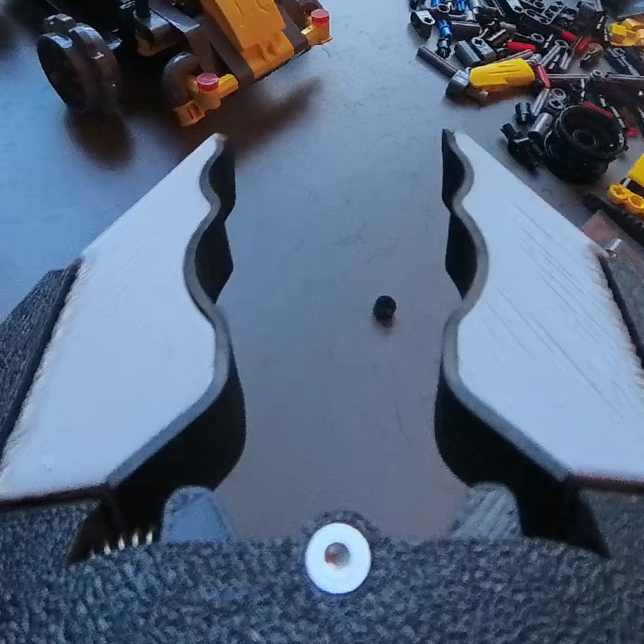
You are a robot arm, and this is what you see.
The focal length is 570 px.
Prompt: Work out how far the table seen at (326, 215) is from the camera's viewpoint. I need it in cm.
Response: About 21 cm.

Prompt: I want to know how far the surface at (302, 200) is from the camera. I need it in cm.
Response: About 21 cm.

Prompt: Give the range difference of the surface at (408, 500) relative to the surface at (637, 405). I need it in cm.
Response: About 10 cm.

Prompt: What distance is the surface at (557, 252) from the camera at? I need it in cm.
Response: About 9 cm.

